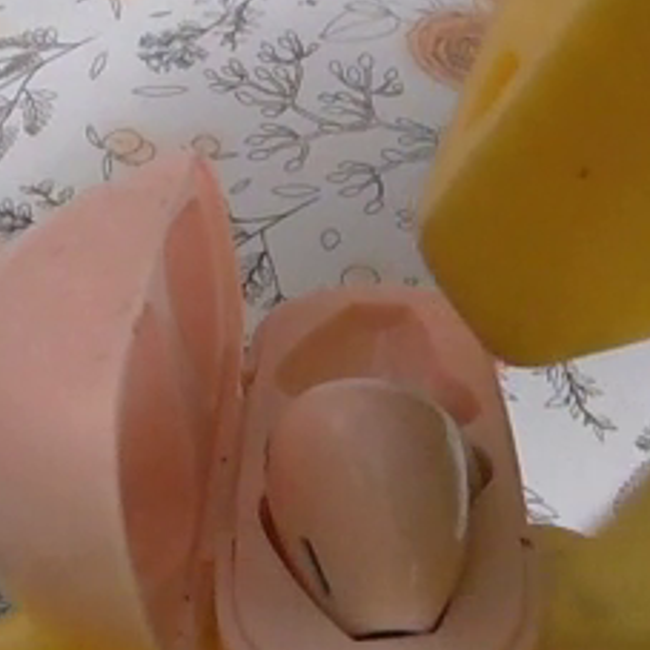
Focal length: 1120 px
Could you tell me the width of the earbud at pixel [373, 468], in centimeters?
1.3 cm
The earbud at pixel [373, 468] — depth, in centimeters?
6.7 cm
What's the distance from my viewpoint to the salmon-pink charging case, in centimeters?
6.1 cm
